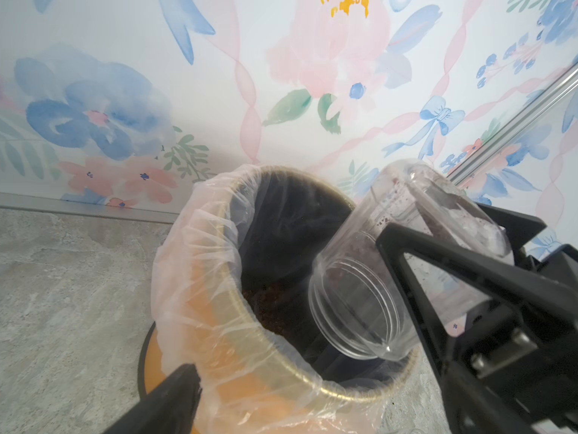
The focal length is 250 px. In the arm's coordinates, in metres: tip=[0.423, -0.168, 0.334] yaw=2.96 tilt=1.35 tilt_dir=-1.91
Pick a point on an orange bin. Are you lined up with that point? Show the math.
Orange bin: pixel (199, 281)
Spot straight below the gripper: (228, 430)
Error right in the picture ≈ -0.048 m
Error up in the picture ≈ 0.055 m
Picture right, in the arm's axes = (cos(yaw), sin(yaw)) = (cos(2.96), sin(2.96)) = (-0.984, 0.181)
Picture up, in the arm's axes = (-sin(yaw), cos(yaw)) = (-0.181, -0.984)
Move = error right × picture right + error up × picture up = -0.048 × (-0.984, 0.181) + 0.055 × (-0.181, -0.984) = (0.037, -0.063) m
Target = tip + move = (0.423, -0.168) + (0.037, -0.063) = (0.460, -0.231) m
Length of the move = √(0.037² + (-0.063)²) = 0.073 m
Lined up (within 0.02 m)? 0.073 ≥ 0.02, so no
